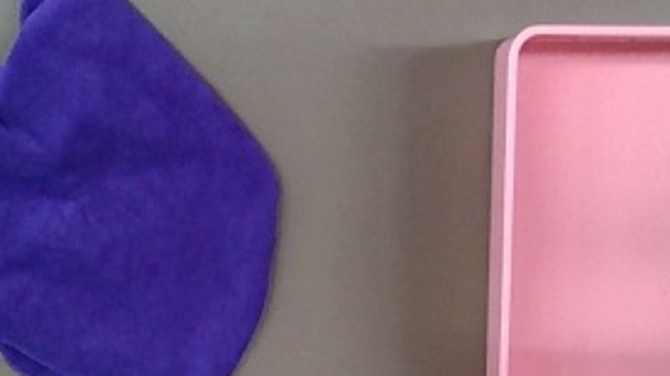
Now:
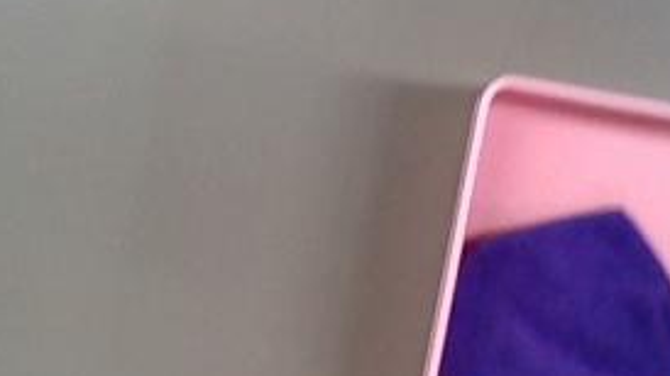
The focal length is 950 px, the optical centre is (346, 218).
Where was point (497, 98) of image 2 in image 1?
[524, 50]
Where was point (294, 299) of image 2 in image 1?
[343, 291]
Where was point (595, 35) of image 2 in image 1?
out of view
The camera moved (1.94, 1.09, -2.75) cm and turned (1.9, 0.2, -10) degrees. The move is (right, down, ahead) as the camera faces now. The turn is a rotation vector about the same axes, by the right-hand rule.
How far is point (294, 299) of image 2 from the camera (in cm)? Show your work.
Match in image 1: (343, 291)
Lens distortion: small
Without the rotation = (343, 291) rotated by (-1.9, -0.2, 10) degrees = (324, 321)
Shift in x = 324 − 294 = 30 px
Pixels from centre = 324 − 346 = -22 px
Depth = (focal length × move right − pixels from centre × move ahead) ÷ shift = (950 × 1.94 − (-22) × (-2.75)) ÷ 30 = (1843 − 60.5) ÷ 30 = 1782.5 ÷ 30 = 59.4 cm
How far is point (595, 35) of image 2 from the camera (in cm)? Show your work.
Match in image 1: out of view, so can't triangulate
Depth ≈ 57.1 cm
